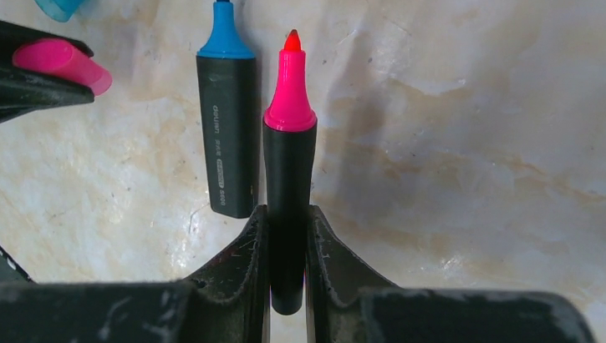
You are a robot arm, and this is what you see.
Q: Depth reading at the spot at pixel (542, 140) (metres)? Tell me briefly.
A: Looks like 0.115 metres.
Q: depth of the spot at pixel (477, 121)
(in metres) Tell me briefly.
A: 0.122 metres.
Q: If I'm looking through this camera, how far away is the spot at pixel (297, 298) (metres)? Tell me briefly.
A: 0.136 metres.
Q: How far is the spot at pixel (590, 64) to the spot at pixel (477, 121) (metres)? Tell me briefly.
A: Looks like 0.034 metres.
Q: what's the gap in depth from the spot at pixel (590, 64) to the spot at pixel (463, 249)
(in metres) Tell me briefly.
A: 0.033 metres, approximately.
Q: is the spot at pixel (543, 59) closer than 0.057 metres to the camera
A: No.
